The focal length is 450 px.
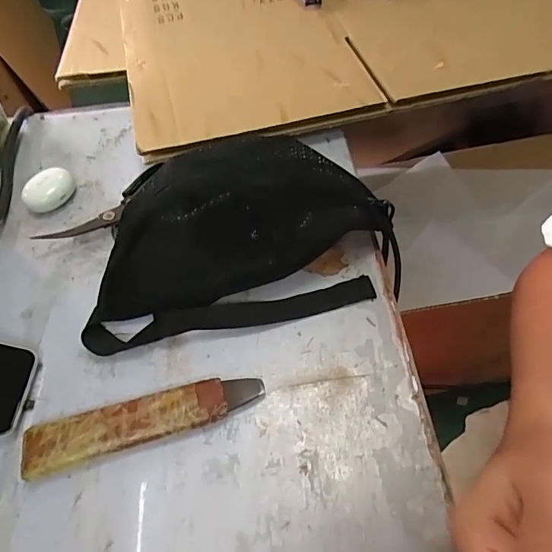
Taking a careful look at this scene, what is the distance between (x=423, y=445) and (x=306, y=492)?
9.6 cm

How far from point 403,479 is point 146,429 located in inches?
7.78

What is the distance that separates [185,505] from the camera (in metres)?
0.328

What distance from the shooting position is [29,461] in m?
0.337

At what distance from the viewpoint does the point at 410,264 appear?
103.6cm

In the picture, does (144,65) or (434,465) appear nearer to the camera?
(434,465)

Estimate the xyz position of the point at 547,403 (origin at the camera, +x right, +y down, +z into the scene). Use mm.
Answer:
(169, 79, 277)

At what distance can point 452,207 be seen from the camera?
0.964 meters

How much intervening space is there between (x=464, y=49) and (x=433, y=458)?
0.598 m

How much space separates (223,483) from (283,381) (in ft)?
0.296

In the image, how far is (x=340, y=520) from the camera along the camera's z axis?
0.319 meters

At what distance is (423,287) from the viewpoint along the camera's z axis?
3.491ft

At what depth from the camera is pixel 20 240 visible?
476 millimetres

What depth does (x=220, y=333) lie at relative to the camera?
15.76 inches

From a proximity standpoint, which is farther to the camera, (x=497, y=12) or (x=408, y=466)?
(x=497, y=12)

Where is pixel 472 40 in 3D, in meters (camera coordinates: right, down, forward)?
(0.289, -0.346, 0.655)

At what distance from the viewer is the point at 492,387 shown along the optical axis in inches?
44.68

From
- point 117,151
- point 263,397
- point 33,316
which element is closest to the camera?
point 263,397

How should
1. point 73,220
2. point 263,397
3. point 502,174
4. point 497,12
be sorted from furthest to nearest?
point 502,174 → point 497,12 → point 73,220 → point 263,397

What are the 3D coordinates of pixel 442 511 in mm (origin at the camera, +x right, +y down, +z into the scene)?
(118, 167, 316)

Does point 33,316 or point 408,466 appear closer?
point 408,466

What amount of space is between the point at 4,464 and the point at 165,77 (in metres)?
0.475

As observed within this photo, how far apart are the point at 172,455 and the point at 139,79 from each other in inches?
18.11
